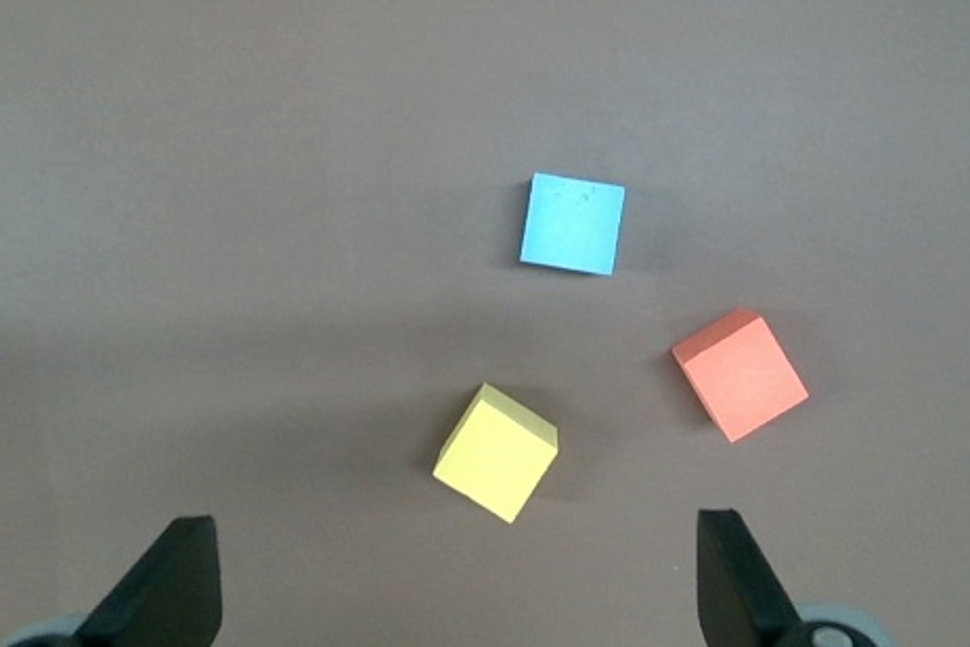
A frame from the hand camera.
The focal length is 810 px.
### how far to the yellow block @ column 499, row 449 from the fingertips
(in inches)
14.9in

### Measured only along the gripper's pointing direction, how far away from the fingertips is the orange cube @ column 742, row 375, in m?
0.367m

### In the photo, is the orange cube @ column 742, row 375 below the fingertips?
no

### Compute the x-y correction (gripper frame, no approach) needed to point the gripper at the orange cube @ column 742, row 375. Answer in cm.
right: 16.7cm, then down: 7.9cm

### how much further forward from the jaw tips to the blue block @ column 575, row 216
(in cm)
37.5cm

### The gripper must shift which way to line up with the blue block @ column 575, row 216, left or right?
right

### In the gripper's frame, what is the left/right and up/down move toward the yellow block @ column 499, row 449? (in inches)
right: 0.2in, then down: 5.0in

